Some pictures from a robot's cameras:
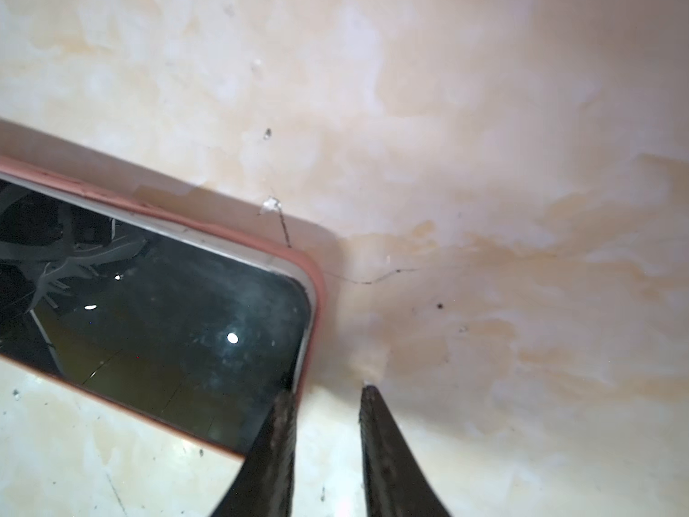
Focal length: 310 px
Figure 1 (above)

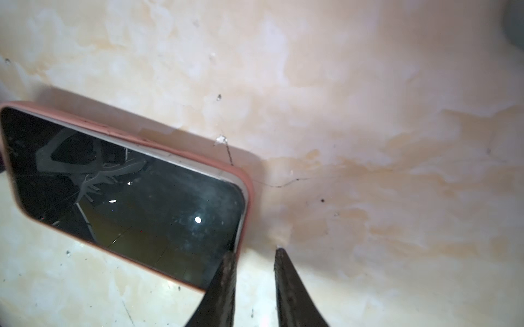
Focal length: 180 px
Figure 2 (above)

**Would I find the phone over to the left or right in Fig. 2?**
left

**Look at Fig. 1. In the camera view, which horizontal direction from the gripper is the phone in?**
left

